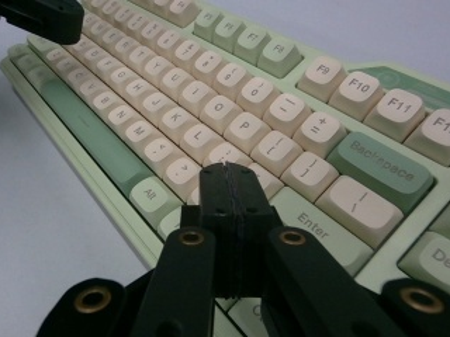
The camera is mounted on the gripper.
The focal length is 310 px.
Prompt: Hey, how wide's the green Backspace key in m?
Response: 0.017 metres

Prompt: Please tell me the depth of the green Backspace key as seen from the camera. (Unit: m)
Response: 0.119 metres

